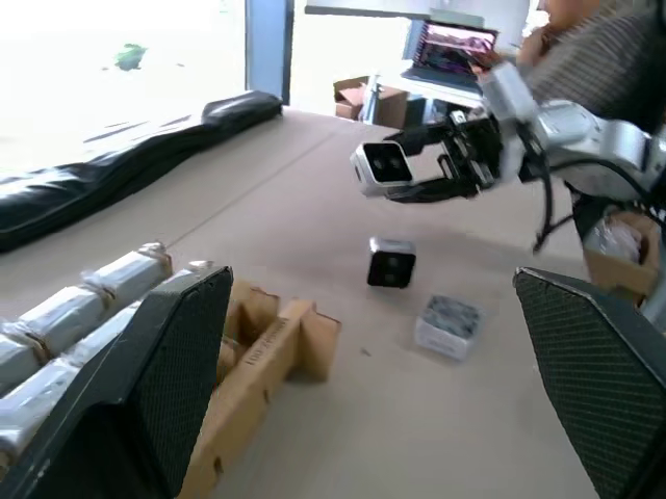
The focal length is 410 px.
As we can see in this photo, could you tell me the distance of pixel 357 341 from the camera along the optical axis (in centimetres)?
29.2

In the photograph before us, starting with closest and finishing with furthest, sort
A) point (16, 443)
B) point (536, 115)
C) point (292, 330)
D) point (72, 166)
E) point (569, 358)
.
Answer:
point (569, 358) < point (16, 443) < point (292, 330) < point (536, 115) < point (72, 166)

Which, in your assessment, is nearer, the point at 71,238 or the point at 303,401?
the point at 303,401

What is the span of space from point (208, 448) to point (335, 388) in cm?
9.2

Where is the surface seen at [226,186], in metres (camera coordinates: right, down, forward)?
(-0.127, -0.078, 0.488)

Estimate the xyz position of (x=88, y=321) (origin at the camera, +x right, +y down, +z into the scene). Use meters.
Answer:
(-0.143, 0.041, 0.238)

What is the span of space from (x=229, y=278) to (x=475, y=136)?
0.315 metres

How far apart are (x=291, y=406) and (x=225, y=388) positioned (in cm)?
4.8

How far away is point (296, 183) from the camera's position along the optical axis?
1.684 ft

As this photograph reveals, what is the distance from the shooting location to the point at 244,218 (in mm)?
428

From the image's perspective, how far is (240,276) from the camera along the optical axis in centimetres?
34.2

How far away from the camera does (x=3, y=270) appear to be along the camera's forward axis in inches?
12.55

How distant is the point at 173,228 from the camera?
394mm

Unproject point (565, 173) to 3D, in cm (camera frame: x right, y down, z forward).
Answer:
(21.3, -7.3, 37.4)

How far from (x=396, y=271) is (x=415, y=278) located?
28mm

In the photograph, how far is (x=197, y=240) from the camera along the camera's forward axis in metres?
0.382

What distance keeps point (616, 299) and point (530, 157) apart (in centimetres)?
30.5

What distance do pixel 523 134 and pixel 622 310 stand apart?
301 mm

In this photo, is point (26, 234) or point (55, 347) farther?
point (26, 234)

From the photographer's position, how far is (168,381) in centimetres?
6.6

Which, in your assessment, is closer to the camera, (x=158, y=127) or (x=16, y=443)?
(x=16, y=443)

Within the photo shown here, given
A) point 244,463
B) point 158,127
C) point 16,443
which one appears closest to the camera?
point 16,443

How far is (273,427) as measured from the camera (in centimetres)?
22.7
